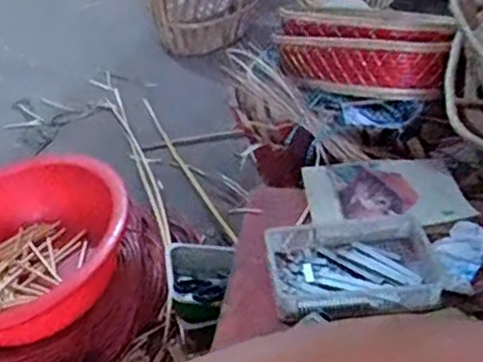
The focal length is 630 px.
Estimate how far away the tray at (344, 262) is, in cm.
97.2
